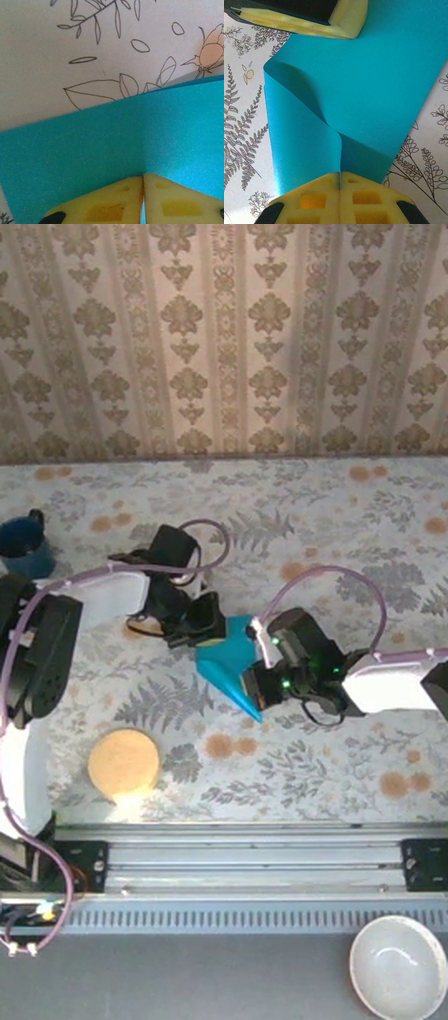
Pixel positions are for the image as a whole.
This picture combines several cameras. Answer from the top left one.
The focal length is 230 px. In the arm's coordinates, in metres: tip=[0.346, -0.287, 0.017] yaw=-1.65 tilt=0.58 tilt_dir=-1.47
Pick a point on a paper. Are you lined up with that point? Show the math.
Paper: pixel (124, 143)
Spot straight below the gripper: (142, 185)
Offset right in the picture: about -0.009 m
Offset up in the picture: about 0.023 m
Picture right, in the arm's axes = (cos(yaw), sin(yaw)) = (cos(-1.65), sin(-1.65)) = (-0.079, -0.997)
Picture up, in the arm's axes = (-sin(yaw), cos(yaw)) = (0.997, -0.079)
Move = offset right * picture right + offset up * picture up = -0.009 * (-0.079, -0.997) + 0.023 * (0.997, -0.079) = (0.024, 0.007) m
New position = tip + move = (0.346, -0.287) + (0.024, 0.007) = (0.370, -0.280) m
Length of the move = sqrt(0.024^2 + 0.007^2) = 0.025 m
Lined up (within 0.02 m)? 0.025 >= 0.02, so no
